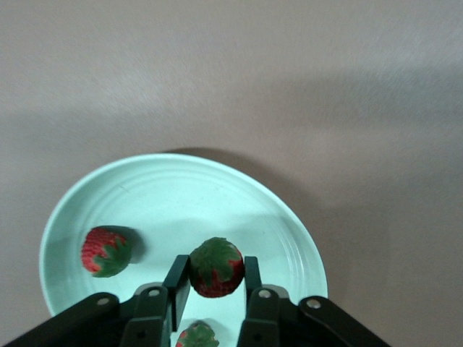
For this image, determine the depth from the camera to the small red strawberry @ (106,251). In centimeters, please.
Depth: 18.6 cm.
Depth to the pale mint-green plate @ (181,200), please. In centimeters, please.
I'd say 19.7 cm.
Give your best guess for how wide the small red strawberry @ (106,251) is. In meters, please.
Close to 0.032 m.
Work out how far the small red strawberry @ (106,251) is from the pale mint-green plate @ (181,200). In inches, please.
About 2.3 in, straight-line.
